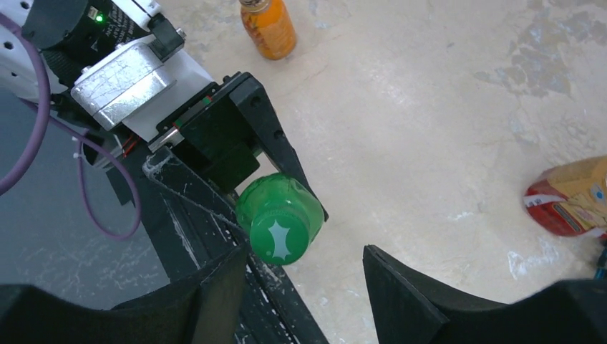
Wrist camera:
### Would it be incorrect to say the green bottle near 279,209 sits farther from the lens than the orange bottle near 266,21?
A: no B: yes
B

### Relative to the orange bottle near 266,21, does the cap near 279,233 belong to the background or the foreground of the shot?
A: the background B: the foreground
B

### If the photo were flipped upside down, which of the orange bottle near 266,21 or the green bottle near 279,209 would end up nearer the bottom edge?
A: the green bottle B: the orange bottle
B

